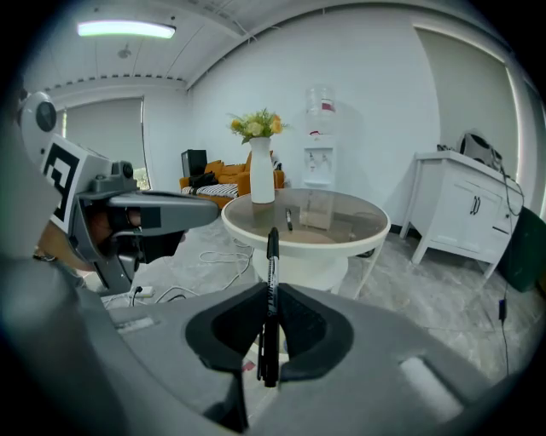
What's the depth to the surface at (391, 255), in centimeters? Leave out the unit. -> 77.7
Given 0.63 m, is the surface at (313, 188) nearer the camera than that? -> No.
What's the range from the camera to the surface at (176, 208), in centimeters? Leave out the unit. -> 9.6
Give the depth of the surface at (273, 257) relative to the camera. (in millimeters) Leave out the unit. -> 126
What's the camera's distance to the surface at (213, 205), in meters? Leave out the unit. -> 0.125
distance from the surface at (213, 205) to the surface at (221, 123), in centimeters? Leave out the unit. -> 254.9
